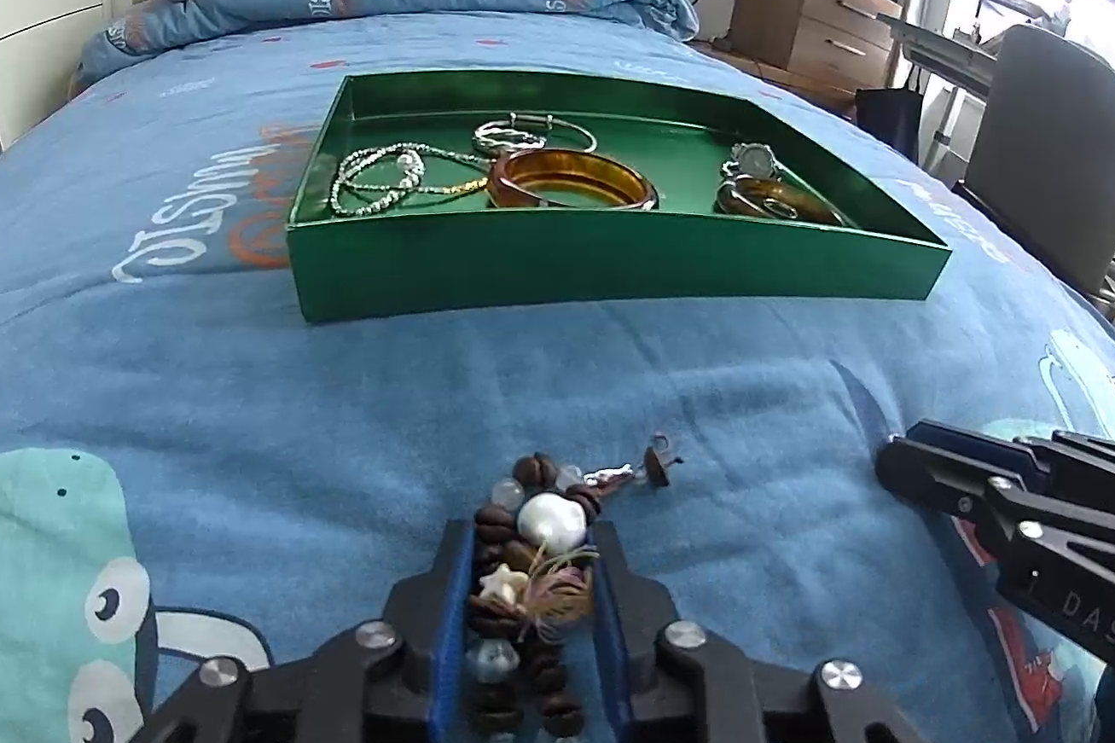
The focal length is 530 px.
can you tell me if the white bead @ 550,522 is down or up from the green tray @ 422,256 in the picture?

down

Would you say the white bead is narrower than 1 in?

Yes

